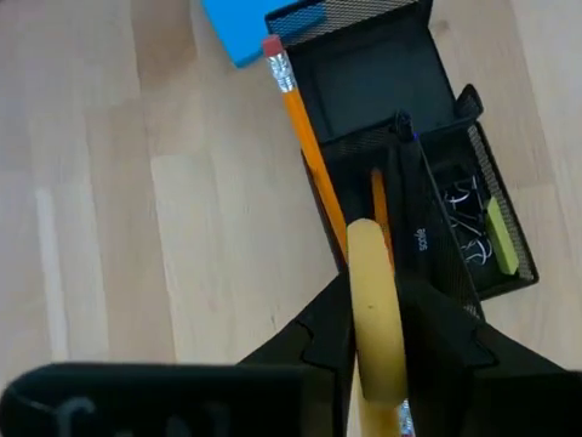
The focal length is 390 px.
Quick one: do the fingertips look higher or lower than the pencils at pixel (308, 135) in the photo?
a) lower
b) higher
a
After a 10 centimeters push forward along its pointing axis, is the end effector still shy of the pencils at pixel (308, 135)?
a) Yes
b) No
b
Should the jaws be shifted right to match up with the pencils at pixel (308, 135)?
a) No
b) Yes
a
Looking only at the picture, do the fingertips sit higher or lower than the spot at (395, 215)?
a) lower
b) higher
a
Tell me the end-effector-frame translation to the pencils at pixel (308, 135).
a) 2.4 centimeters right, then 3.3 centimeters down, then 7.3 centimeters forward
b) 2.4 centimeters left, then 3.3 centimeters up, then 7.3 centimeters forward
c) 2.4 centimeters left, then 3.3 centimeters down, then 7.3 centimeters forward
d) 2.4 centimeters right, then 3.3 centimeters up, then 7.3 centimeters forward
b
